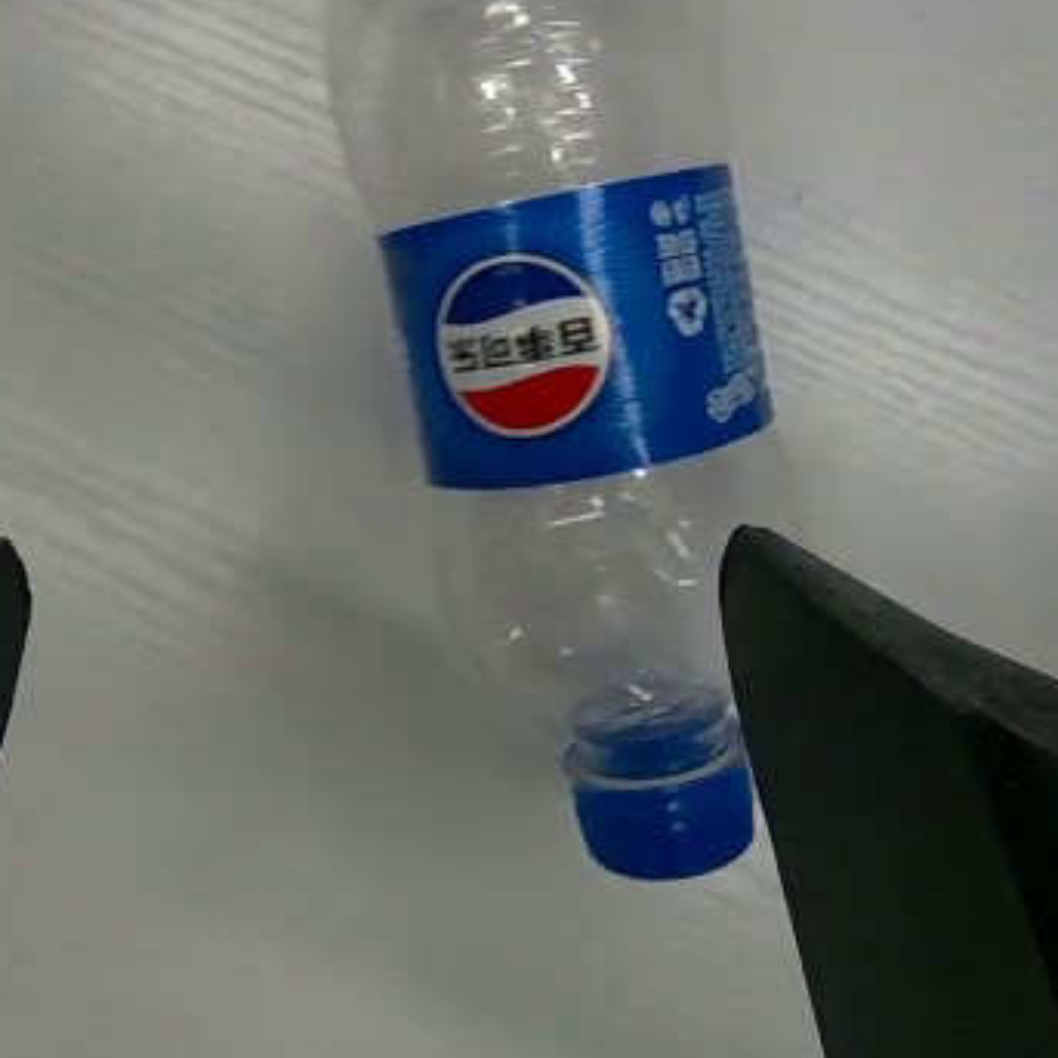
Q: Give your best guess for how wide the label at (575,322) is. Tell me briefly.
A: 53 millimeters wide.
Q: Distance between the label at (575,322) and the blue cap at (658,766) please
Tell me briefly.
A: Around 77 millimeters.
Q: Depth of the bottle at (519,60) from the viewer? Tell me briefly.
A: I'd say 176 millimeters.
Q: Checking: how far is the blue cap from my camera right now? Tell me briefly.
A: Somewhere near 199 millimeters.
